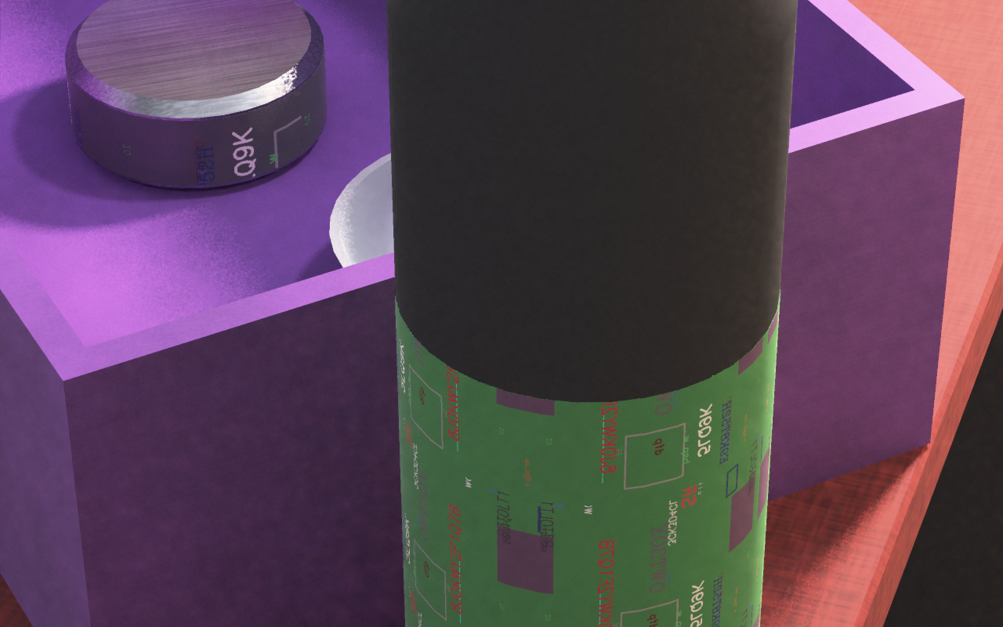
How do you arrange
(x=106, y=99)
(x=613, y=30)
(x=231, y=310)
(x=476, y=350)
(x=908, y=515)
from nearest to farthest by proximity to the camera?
(x=613, y=30) < (x=476, y=350) < (x=231, y=310) < (x=908, y=515) < (x=106, y=99)

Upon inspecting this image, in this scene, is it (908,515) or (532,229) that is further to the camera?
(908,515)

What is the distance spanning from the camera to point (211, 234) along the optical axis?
3.242 ft

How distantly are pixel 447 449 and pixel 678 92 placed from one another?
11.3 centimetres

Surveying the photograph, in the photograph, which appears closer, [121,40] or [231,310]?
[231,310]

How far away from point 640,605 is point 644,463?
42 mm

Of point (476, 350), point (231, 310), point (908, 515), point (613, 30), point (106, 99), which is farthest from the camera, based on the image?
point (106, 99)

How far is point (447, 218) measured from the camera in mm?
660

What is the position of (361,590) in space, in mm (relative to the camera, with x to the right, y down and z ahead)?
(-37, 74, 825)

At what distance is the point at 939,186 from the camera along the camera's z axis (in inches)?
33.44

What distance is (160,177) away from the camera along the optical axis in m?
1.001

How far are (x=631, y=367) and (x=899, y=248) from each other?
0.205 meters

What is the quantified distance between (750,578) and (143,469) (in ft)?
0.500

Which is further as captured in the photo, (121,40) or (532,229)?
(121,40)

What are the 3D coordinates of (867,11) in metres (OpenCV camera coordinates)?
(0.130, -0.107, 1.102)

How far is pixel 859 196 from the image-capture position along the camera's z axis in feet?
2.743

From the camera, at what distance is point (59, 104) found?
105.0 cm

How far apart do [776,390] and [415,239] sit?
0.213 meters

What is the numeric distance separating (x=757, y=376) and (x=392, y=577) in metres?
0.167

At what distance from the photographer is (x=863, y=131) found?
0.823 metres

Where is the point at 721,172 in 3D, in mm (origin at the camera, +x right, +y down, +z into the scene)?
(46, -30, 649)

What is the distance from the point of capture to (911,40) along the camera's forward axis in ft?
3.563

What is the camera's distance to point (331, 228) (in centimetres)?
94.4
